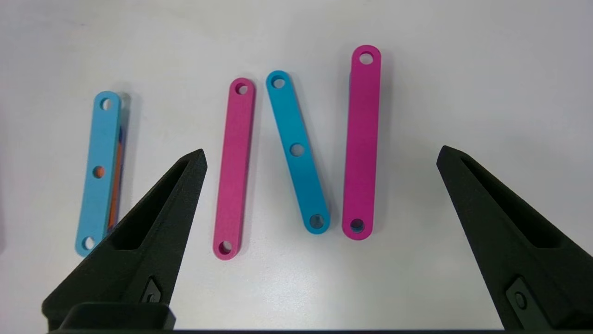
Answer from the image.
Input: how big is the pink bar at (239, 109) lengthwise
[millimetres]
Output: 128 millimetres
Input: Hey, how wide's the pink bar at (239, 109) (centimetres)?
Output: 1.9 centimetres
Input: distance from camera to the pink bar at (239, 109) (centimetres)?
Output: 21.5 centimetres
